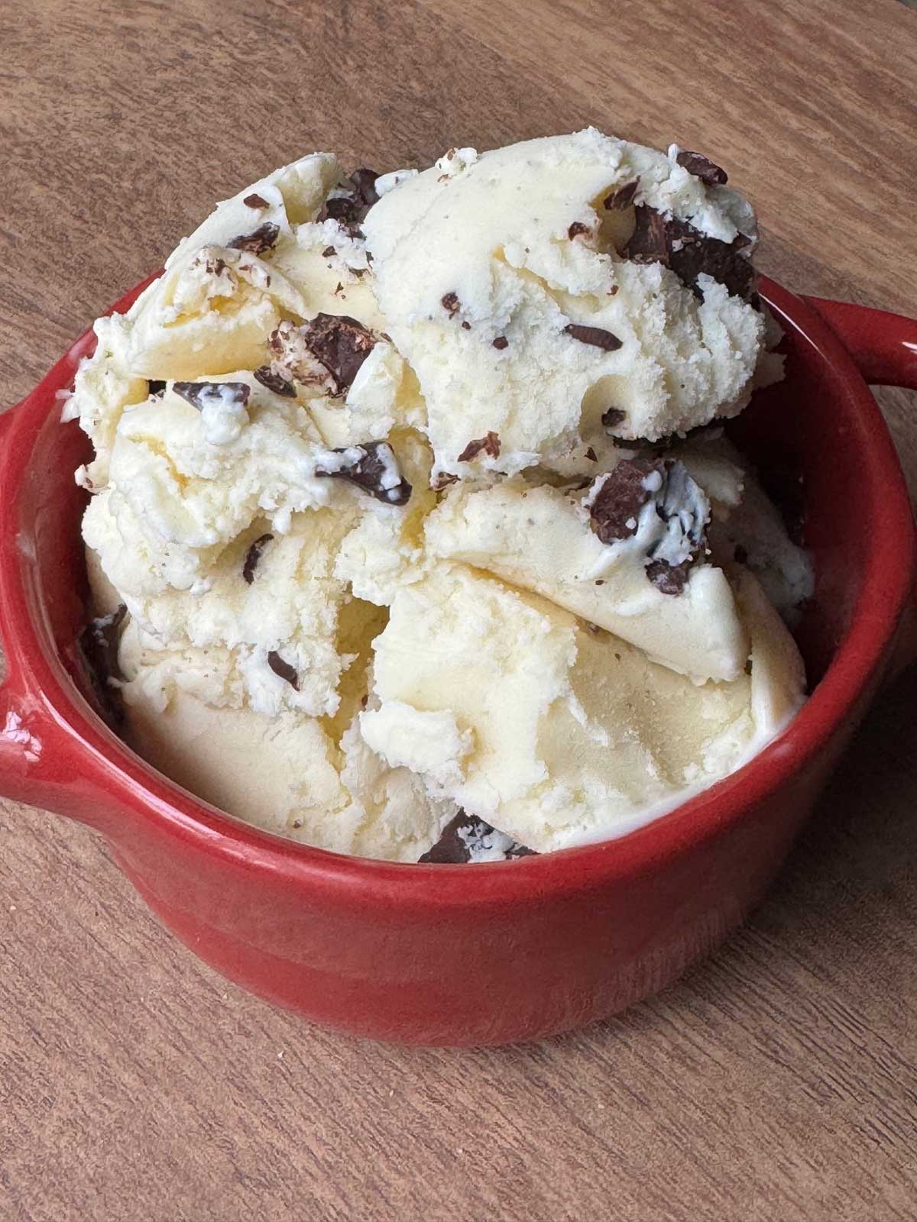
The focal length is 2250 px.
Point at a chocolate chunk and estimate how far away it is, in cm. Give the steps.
Position in the image: (690, 252)
Opposite edges: (635, 229), (753, 280)
Apparent span = √((753 - 635)² + (280 - 229)²) = 129 px
Actual span ≈ 1.6 cm
Distance = focal length · actual span / apparent span = 2250 · 1.6 / 129 = 27.9 cm
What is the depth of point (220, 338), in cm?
28.7
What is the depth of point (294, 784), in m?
0.292
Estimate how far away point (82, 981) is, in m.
0.328
